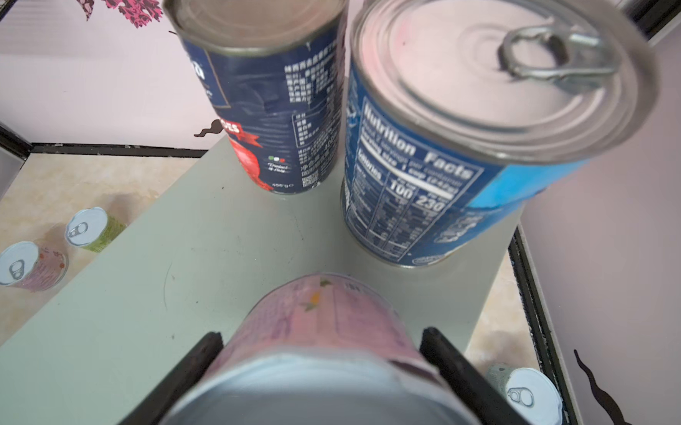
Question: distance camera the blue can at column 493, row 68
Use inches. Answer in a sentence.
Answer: The distance from the camera to the blue can at column 493, row 68 is 3.0 inches.

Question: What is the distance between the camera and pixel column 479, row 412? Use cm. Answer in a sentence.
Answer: Relative to the camera, pixel column 479, row 412 sits at a depth of 6.8 centimeters.

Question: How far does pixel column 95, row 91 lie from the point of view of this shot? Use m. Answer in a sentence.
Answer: The camera sees pixel column 95, row 91 at a depth of 0.476 meters.

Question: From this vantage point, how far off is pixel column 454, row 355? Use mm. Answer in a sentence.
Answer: From where the picture was taken, pixel column 454, row 355 is about 82 millimeters away.

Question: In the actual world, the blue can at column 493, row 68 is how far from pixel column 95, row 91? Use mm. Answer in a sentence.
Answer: The vector from the blue can at column 493, row 68 to pixel column 95, row 91 has a length of 702 millimeters.

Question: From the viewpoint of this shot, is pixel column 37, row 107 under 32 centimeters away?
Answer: No

